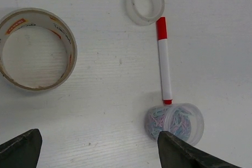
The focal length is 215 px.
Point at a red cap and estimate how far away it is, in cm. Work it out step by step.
Pixel: (162, 29)
Edge pixels: (160, 17), (162, 39)
Size in the image = sqrt((162 - 160)^2 + (39 - 17)^2) = 22 px
Real size: about 3.1 cm
Depth = focal length * real size / size in the image = 215 * 3.1 / 22 = 30.3 cm
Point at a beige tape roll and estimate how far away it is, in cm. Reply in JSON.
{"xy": [34, 49], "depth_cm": 25.8}
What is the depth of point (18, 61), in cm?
25.3
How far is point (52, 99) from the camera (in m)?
0.27
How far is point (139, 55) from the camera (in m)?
0.30
